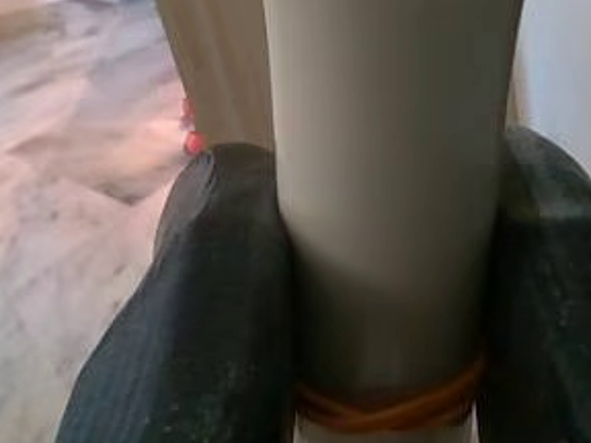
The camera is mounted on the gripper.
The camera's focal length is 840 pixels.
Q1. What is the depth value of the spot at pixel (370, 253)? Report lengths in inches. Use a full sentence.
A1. Looking through the camera, the spot at pixel (370, 253) is about 2.9 in away.

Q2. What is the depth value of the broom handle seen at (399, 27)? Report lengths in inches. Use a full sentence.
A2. Looking through the camera, the broom handle seen at (399, 27) is about 2.4 in away.

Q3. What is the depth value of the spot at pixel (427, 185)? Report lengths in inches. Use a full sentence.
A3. Looking through the camera, the spot at pixel (427, 185) is about 2.7 in away.

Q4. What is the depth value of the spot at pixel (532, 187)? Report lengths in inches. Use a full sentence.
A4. Looking through the camera, the spot at pixel (532, 187) is about 3.1 in away.

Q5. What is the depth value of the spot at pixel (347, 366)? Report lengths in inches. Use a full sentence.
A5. Looking through the camera, the spot at pixel (347, 366) is about 3.2 in away.

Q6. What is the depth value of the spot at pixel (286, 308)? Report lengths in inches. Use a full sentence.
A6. Looking through the camera, the spot at pixel (286, 308) is about 2.7 in away.

